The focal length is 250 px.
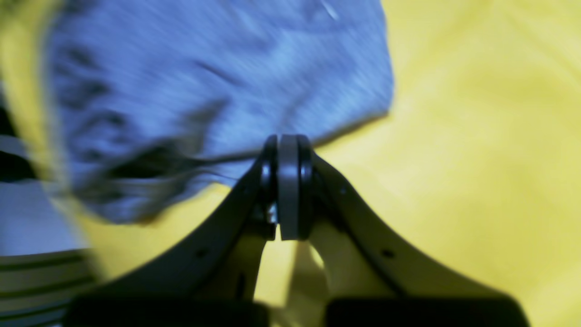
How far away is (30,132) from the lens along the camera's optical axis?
0.247 m

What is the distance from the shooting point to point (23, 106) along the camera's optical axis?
9.98 inches

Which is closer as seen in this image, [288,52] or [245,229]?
[245,229]

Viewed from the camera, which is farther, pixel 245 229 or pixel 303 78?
pixel 303 78

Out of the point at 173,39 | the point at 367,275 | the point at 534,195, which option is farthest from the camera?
the point at 173,39

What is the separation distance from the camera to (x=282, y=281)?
0.185 m

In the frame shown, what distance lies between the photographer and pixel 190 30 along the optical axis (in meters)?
0.228

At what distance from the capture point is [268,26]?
0.712 ft

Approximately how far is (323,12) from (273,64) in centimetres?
6.0

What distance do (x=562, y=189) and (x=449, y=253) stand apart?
8.6 centimetres

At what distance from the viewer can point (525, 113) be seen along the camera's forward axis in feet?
0.569

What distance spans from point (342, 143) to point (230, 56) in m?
0.125

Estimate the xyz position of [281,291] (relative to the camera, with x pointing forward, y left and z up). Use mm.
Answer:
(184, 7, -94)

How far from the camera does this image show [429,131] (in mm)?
181

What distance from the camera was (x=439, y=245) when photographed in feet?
0.556

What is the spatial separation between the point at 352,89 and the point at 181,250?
0.175 metres

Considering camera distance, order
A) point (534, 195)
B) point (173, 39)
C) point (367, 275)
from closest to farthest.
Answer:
point (367, 275), point (534, 195), point (173, 39)

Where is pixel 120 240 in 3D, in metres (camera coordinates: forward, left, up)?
(0.212, 0.147, -0.065)

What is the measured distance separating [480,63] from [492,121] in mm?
45

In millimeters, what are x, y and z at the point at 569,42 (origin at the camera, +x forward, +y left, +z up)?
(174, -201, 88)

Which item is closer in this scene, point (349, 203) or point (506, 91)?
point (349, 203)

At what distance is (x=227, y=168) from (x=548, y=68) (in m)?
0.245

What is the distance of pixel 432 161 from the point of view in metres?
0.178
